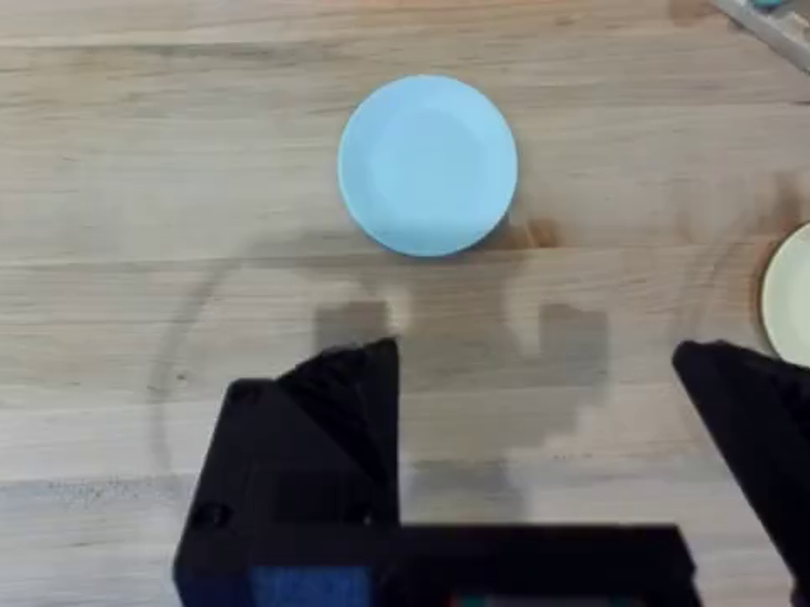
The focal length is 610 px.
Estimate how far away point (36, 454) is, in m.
0.397
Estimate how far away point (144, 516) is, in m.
0.400
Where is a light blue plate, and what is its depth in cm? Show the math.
Position in the image: (427, 167)
Edge pixels: (338, 166), (517, 166)
Span in the image = 517 - 338 = 179 px
True span ≈ 11.4 cm
Depth = focal length * true span / span in the image = 610 * 11.4 / 179 = 38.8 cm
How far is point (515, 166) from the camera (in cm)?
39.4
